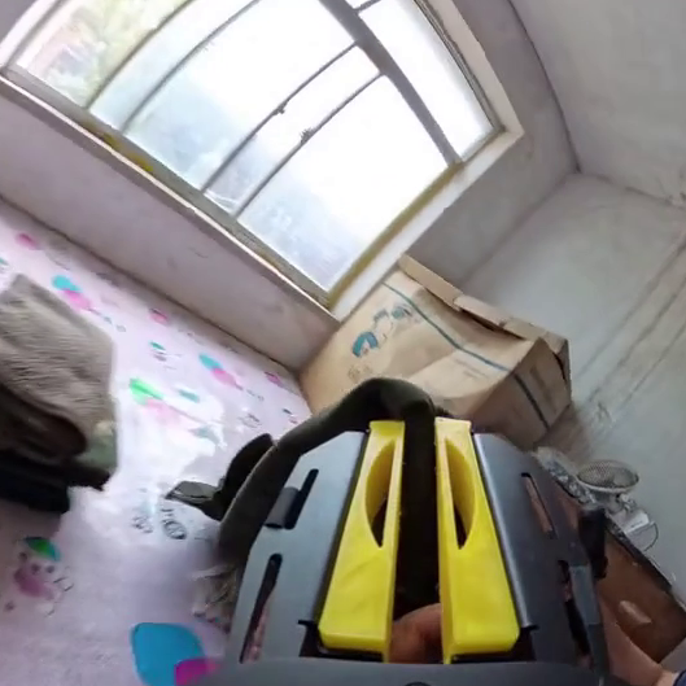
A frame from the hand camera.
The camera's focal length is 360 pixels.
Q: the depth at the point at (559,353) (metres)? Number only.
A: 1.493
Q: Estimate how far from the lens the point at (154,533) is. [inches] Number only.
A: 29.6
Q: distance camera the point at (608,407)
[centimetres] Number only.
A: 169.8
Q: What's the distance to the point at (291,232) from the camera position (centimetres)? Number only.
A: 239.8
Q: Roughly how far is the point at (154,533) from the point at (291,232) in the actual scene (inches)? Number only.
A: 79.2
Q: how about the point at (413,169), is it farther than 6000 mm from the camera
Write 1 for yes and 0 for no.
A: 0
